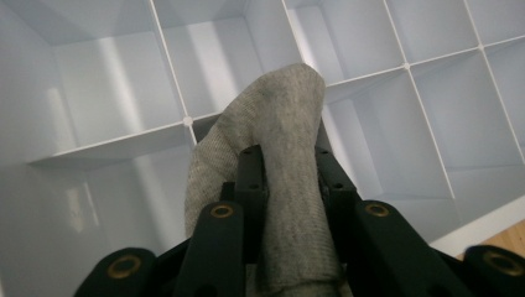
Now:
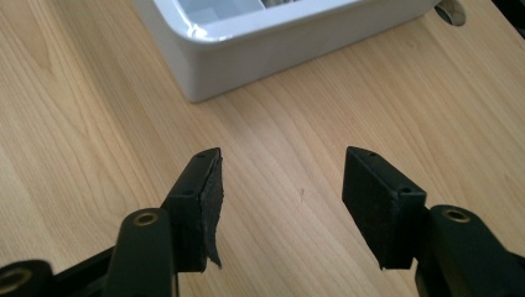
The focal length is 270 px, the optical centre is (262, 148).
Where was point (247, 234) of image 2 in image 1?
out of view
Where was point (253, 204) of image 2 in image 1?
out of view
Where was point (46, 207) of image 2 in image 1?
out of view
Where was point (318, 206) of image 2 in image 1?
out of view
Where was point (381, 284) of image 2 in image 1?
out of view
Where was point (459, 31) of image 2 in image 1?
out of view
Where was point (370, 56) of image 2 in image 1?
hidden
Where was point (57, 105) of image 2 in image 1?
out of view
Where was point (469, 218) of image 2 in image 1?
on the gripper
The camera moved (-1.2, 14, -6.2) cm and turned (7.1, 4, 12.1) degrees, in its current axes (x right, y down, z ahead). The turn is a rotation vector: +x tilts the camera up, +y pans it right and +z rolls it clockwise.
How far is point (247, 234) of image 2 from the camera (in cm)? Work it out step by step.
Match in image 1: out of view, so can't triangulate
Estimated depth ≈ 17.3 cm
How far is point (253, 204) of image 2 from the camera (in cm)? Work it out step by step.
Match in image 1: out of view, so can't triangulate
Estimated depth ≈ 18.0 cm
